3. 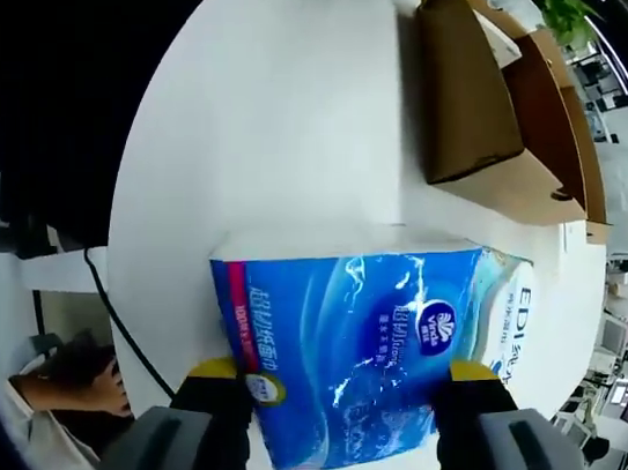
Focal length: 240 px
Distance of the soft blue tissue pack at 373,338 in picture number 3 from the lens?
about 0.075 metres

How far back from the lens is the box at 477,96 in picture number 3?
about 0.122 metres

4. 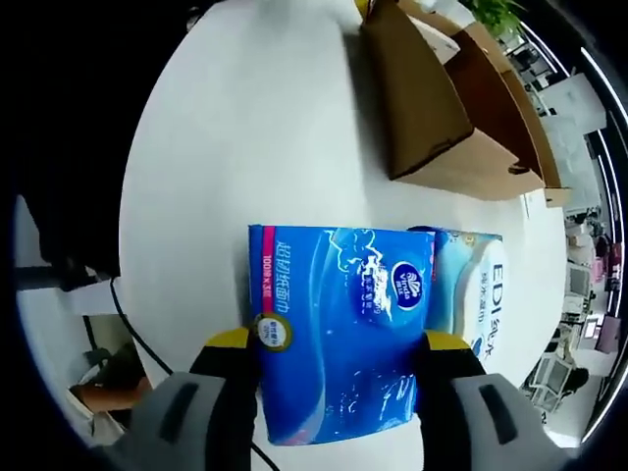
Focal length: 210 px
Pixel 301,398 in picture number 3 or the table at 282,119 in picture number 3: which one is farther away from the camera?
the table at 282,119 in picture number 3

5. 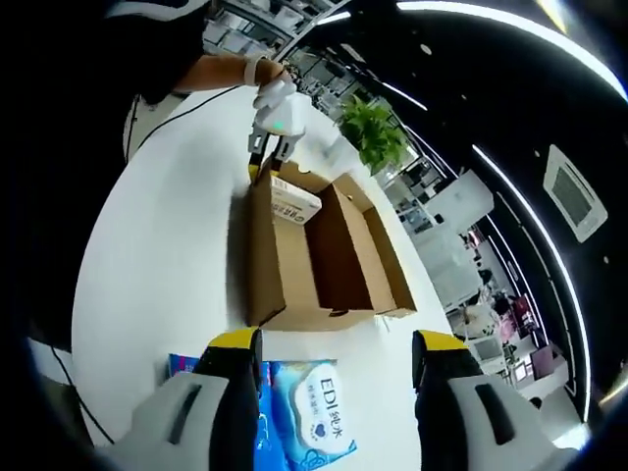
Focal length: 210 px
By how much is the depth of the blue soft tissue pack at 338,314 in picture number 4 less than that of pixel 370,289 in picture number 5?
0.260 metres

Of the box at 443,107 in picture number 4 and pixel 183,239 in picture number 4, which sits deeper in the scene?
pixel 183,239 in picture number 4

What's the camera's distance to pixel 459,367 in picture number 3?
about 0.081 metres

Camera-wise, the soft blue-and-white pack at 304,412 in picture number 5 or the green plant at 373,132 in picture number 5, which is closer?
the soft blue-and-white pack

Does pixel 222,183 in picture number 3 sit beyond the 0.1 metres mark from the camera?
yes

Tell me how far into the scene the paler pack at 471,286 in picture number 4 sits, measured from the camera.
about 0.103 metres

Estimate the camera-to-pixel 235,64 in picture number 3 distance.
about 0.151 metres

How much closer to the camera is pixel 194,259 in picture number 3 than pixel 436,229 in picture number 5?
0.970 metres

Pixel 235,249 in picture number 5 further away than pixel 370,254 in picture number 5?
no

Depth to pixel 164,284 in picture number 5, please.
about 0.179 metres

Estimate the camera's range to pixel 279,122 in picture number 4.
about 0.144 metres

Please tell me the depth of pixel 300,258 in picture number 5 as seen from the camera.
about 0.374 metres

